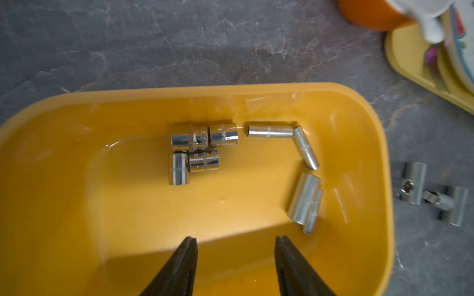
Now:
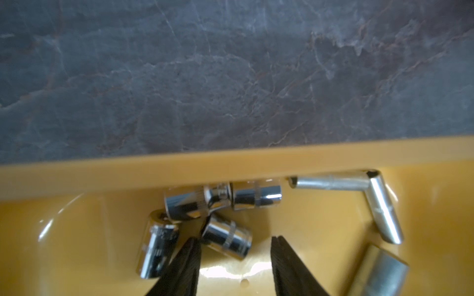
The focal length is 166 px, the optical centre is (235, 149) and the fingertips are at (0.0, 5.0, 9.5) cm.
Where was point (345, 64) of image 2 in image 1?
[276, 64]
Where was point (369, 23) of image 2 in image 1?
[289, 39]
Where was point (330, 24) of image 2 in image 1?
[265, 41]
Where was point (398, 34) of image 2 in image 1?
[307, 45]
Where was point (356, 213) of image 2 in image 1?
[290, 154]
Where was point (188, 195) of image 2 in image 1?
[183, 136]
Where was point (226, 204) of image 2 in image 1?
[205, 145]
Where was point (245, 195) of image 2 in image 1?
[216, 137]
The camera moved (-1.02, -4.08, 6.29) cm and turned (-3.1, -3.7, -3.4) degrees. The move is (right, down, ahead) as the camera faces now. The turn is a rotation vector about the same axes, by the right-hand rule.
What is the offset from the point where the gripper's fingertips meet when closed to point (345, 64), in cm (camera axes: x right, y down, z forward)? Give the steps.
Match in image 1: (276, 64)
Lens distortion: small
Corrected for the turn = (276, 64) rotated by (3.1, 3.7, 3.4) degrees = (295, 54)
Disparity in x = 295 − 345 = -50 px
Pixels from centre = 295 − 235 = 60 px
Depth = (focal length × move right − pixels from centre × move ahead) ÷ disparity = (166 × (-1.02) − 60 × 6.29) ÷ (-50) = (-169.32 − 377.4) ÷ (-50) = -546.72 ÷ (-50) = 10.9 cm
Right of the camera ≈ 7.2 cm
Down from the camera ≈ -5.2 cm
From the fingertips = (right, down, depth) − fingertips = (7.2, -5.2, 10.9) − (0.0, 5.0, 9.5) = (7.2, -10.2, 1.4) cm
Between the fingers? no
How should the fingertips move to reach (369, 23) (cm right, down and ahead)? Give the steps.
Match in image 1: (289, 39)
Lens distortion: small
Corrected for the turn = (289, 39) rotated by (3.1, 3.7, 3.4) degrees = (311, 27)
Disparity in x = 311 − 369 = -58 px
Pixels from centre = 311 − 235 = 76 px
Depth = (focal length × move right − pixels from centre × move ahead) ÷ disparity = (166 × (-1.02) − 76 × 6.29) ÷ (-58) = (-169.32 − 478.04) ÷ (-58) = -647.36 ÷ (-58) = 11.2 cm
Right of the camera ≈ 9.1 cm
Down from the camera ≈ -8.0 cm
From the fingertips = (right, down, depth) − fingertips = (9.1, -8.0, 11.2) − (0.0, 5.0, 9.5) = (9.1, -13.0, 1.7) cm
Between the fingers? no
